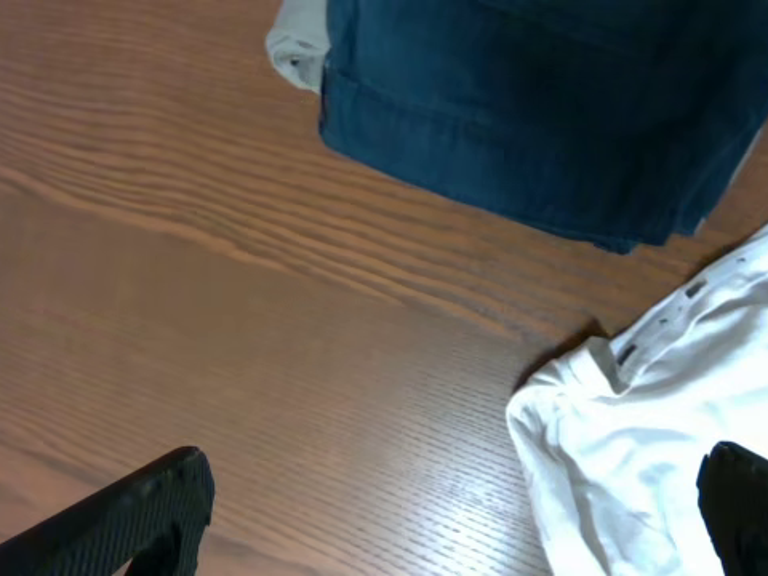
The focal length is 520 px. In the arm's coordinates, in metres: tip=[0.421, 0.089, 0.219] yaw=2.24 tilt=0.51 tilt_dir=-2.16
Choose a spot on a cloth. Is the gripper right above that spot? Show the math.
Cloth: at (298, 34)
Where the gripper would land: (517, 353)
Gap right in the image ≈ -0.125 m
Gap up in the image ≈ 0.184 m
Image right, in the arm's axes = (cos(yaw), sin(yaw)) = (cos(2.24), sin(2.24)) = (-0.620, 0.784)
Image up, in the arm's axes = (-sin(yaw), cos(yaw)) = (-0.784, -0.620)
Move = gap right × image right + gap up × image up = -0.125 × (-0.620, 0.784) + 0.184 × (-0.784, -0.620) = (-0.067, -0.212) m
Target = tip + move = (0.421, 0.089) + (-0.067, -0.212) = (0.354, -0.123) m
Length of the move = √((-0.067)² + (-0.212)²) = 0.222 m
Lined up (within 0.02 m)? 0.222 ≥ 0.02, so no
